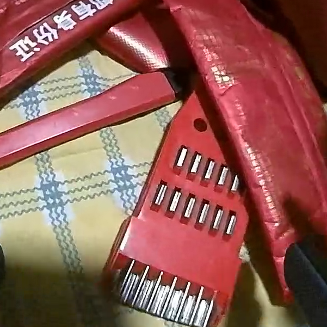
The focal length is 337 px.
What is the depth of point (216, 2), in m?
0.15
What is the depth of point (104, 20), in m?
0.14
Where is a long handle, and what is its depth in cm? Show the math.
Pixel: (48, 143)
Opposite edges: (44, 114), (57, 145)
Size in the image = sqrt((57 - 44)^2 + (145 - 114)^2) = 34 px
Actual size: about 1.3 cm
Depth = focal length * actual size / size in the image = 337 * 1.3 / 34 = 12.9 cm
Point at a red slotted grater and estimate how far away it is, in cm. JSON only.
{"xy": [183, 219], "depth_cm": 12.1}
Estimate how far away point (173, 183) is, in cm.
12.6
